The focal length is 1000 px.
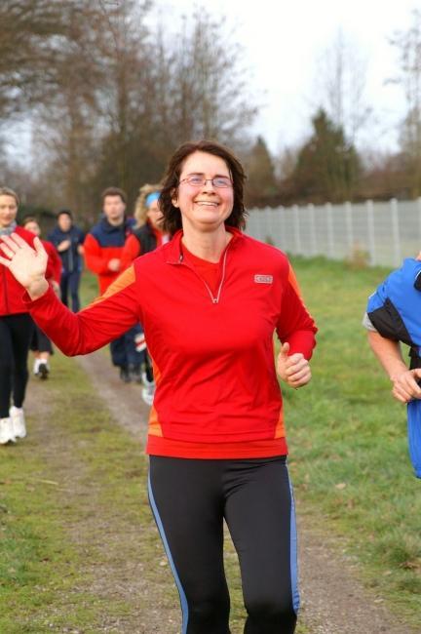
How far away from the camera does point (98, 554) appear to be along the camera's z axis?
586cm

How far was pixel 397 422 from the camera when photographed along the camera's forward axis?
8.84 meters

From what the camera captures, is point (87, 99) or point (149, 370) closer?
point (149, 370)

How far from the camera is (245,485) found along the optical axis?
11.7ft

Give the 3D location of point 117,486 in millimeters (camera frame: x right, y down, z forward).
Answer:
(-689, 1252, 7414)

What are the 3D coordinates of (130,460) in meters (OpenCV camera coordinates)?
(-0.66, 1.18, 8.22)

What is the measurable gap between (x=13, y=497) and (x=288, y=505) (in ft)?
12.9

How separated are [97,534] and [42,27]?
20.8 m

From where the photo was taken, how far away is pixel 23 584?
5.29 m

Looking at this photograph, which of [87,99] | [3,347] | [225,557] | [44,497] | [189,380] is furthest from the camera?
[87,99]

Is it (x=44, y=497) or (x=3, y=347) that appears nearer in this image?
(x=44, y=497)

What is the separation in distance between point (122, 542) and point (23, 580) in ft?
2.91

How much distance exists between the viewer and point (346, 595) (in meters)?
5.16

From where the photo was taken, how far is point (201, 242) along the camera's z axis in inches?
151

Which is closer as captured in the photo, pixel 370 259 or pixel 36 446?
pixel 36 446

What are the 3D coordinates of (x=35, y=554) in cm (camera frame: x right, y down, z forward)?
(-101, 137, 579)

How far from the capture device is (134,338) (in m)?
12.2

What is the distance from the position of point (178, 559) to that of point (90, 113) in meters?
27.9

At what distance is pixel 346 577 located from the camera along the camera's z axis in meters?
5.43

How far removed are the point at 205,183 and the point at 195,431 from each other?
956mm

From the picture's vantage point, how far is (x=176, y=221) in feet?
13.6

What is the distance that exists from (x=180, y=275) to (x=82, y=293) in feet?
78.8

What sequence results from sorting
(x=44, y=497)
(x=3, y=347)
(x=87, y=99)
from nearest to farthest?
(x=44, y=497) → (x=3, y=347) → (x=87, y=99)
